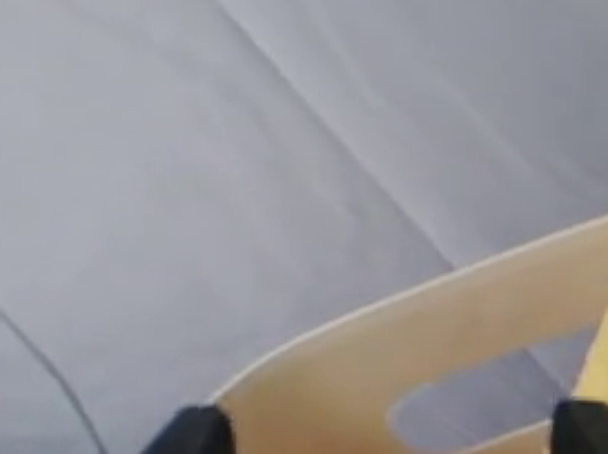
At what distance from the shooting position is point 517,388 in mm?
375

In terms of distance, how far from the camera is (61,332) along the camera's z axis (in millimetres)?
470

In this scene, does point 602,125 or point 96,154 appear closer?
point 602,125

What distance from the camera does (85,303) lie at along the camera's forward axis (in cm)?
45.5

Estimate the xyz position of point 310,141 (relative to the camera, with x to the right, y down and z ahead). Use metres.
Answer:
(0.002, -0.030, 0.377)

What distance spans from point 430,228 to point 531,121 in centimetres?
6.4

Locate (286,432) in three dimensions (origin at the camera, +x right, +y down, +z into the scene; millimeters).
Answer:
(-4, 49, 267)

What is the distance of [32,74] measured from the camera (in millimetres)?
368

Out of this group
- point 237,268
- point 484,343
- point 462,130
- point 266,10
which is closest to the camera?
point 484,343

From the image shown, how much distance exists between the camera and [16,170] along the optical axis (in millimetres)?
402

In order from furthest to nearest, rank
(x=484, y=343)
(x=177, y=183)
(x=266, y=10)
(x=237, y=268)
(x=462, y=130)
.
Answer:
(x=237, y=268) > (x=177, y=183) > (x=462, y=130) > (x=266, y=10) > (x=484, y=343)

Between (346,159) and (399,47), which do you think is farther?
(346,159)

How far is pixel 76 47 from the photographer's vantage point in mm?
357

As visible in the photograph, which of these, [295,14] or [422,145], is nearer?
[295,14]

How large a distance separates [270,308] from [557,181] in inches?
5.23

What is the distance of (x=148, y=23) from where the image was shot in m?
0.35

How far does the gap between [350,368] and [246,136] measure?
0.14 meters

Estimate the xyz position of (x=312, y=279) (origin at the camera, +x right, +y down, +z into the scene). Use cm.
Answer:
(0.4, 2.0, 43.2)

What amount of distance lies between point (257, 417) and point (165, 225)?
0.541 feet

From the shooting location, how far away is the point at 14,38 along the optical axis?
35.7 cm

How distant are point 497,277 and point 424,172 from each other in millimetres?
152

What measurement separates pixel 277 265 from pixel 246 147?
6.3 centimetres

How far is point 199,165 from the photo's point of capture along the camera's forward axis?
39.1 centimetres
